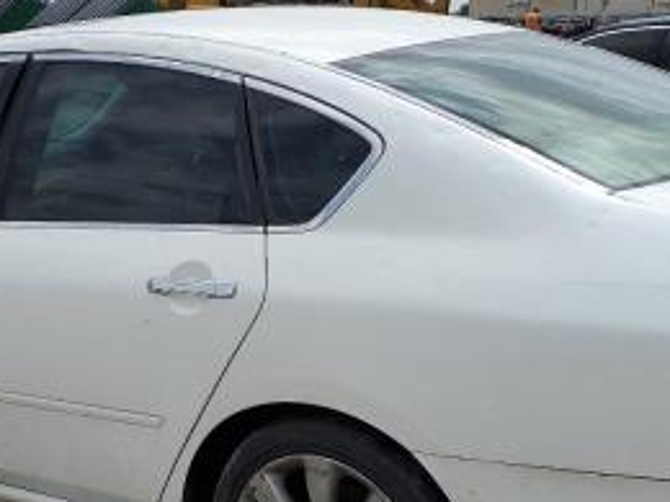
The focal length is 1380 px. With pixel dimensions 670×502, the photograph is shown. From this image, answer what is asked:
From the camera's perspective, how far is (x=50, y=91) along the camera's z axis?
367 cm

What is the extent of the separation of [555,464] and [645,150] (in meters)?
0.87

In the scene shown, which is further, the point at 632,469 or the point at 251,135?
the point at 251,135

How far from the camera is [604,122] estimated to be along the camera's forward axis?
11.1 feet

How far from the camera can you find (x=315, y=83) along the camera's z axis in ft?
10.6

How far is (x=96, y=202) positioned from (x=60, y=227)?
4.7 inches

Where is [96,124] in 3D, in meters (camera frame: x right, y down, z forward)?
(-0.62, -0.33, 3.56)

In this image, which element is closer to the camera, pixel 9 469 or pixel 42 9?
pixel 9 469

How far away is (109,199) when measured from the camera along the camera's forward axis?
345 centimetres

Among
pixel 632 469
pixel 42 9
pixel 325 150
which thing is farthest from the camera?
pixel 42 9

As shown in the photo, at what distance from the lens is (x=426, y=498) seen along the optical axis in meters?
2.89

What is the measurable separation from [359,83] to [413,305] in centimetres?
61

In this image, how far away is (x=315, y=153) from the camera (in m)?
3.16

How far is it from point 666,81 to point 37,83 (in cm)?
176

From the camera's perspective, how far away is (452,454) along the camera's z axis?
282 cm

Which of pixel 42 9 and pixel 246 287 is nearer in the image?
pixel 246 287

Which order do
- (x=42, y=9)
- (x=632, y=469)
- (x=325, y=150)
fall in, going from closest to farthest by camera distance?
(x=632, y=469), (x=325, y=150), (x=42, y=9)

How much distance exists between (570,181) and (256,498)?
3.31 feet

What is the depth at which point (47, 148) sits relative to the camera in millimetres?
3621

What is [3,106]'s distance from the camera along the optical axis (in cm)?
372

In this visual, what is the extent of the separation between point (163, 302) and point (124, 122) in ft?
1.81

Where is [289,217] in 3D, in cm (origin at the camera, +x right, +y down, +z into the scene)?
(-10, -7, 313)

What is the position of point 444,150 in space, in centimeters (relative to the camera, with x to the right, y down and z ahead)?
(23, -21, 299)
